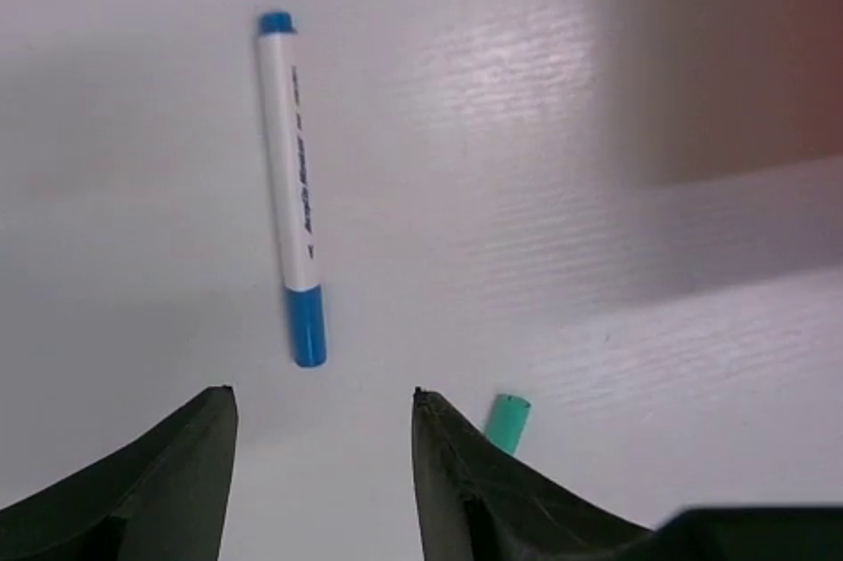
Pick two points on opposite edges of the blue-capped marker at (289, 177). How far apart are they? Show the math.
Physical span ≈ 12.2 cm
Edge pixels: (273, 13), (309, 366)
Span in pixels = √((309 − 273)² + (366 − 13)²) = 355 px
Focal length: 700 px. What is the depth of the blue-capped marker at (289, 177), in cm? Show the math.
Distance = focal length × physical span ÷ span in pixels = 700 × 12.2 ÷ 355 = 24.1 cm
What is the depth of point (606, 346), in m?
0.269
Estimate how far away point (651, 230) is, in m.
0.255
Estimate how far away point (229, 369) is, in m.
0.267
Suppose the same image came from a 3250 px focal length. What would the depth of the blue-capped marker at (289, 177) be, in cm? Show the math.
Distance = focal length × physical span ÷ span in pixels = 3250 × 12.2 ÷ 355 = 111.7 cm
